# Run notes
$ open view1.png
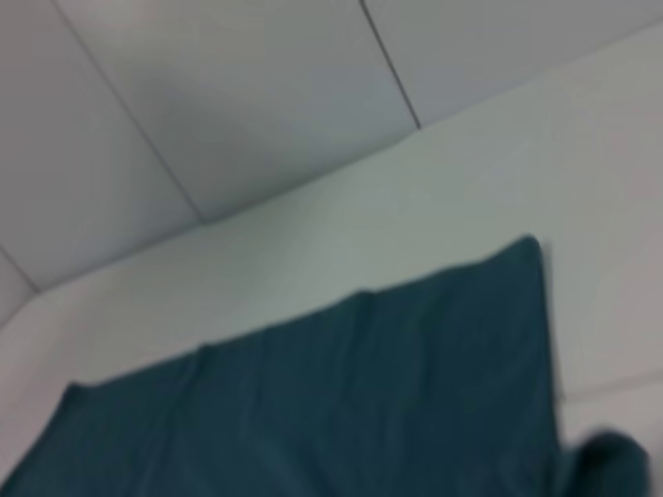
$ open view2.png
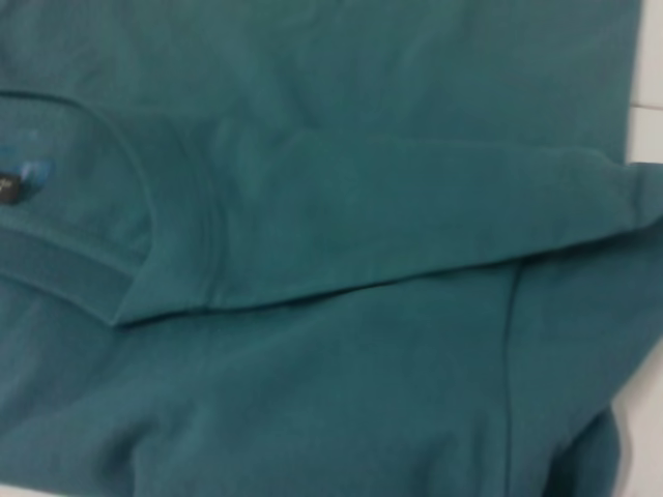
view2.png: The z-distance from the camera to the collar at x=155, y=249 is 25.7 centimetres.
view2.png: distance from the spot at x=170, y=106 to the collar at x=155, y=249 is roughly 8.9 centimetres
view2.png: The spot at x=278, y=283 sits 24.8 centimetres from the camera.
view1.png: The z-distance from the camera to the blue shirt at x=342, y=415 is 44.1 centimetres.
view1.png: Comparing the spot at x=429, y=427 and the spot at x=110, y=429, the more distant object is the spot at x=110, y=429.
